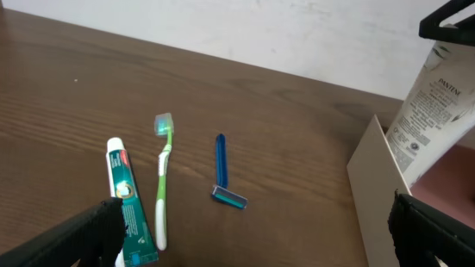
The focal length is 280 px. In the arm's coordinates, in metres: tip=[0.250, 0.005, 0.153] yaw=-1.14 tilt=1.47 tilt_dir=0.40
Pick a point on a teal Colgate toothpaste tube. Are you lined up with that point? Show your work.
Teal Colgate toothpaste tube: pixel (140, 253)
Where the gripper would land, going straight down: below the picture
Offset right in the picture ≈ -0.056 m
Offset up in the picture ≈ 0.071 m
Picture right, in the arm's axes = (cos(yaw), sin(yaw)) = (cos(-1.14), sin(-1.14)) = (0.418, -0.909)
Picture up, in the arm's axes = (-sin(yaw), cos(yaw)) = (0.909, 0.418)
Move = offset right × picture right + offset up × picture up = -0.056 × (0.418, -0.909) + 0.071 × (0.909, 0.418) = (0.041, 0.081) m
New position = tip + move = (0.250, 0.005) + (0.041, 0.081) = (0.291, 0.086) m
Length of the move = √(0.041² + 0.081²) = 0.091 m
Lined up (within 0.02 m)? 0.091 ≥ 0.02, so no
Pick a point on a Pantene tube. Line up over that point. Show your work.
Pantene tube: pixel (467, 78)
Where the gripper would land, going straight down: below the picture
Offset right in the picture ≈ 0.176 m
Offset up in the picture ≈ 0.143 m
Picture right, in the arm's axes = (cos(yaw), sin(yaw)) = (cos(-1.14), sin(-1.14)) = (0.418, -0.909)
Picture up, in the arm's axes = (-sin(yaw), cos(yaw)) = (0.909, 0.418)
Move = offset right × picture right + offset up × picture up = 0.176 × (0.418, -0.909) + 0.143 × (0.909, 0.418) = (0.204, -0.100) m
New position = tip + move = (0.250, 0.005) + (0.204, -0.100) = (0.454, -0.095) m
Length of the move = √(0.204² + (-0.100)²) = 0.227 m
Lined up before moving (within 0.02 m)? 0.227 ≥ 0.02, so no
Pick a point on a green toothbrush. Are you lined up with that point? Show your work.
Green toothbrush: pixel (162, 121)
Where the gripper would land, going straight down: below the picture
Offset right in the picture ≈ -0.084 m
Offset up in the picture ≈ 0.244 m
Picture right, in the arm's axes = (cos(yaw), sin(yaw)) = (cos(-1.14), sin(-1.14)) = (0.418, -0.909)
Picture up, in the arm's axes = (-sin(yaw), cos(yaw)) = (0.909, 0.418)
Move = offset right × picture right + offset up × picture up = -0.084 × (0.418, -0.909) + 0.244 × (0.909, 0.418) = (0.187, 0.178) m
New position = tip + move = (0.250, 0.005) + (0.187, 0.178) = (0.437, 0.183) m
Length of the move = √(0.187² + 0.178²) = 0.258 m
Lined up (within 0.02 m)? 0.258 ≥ 0.02, so no
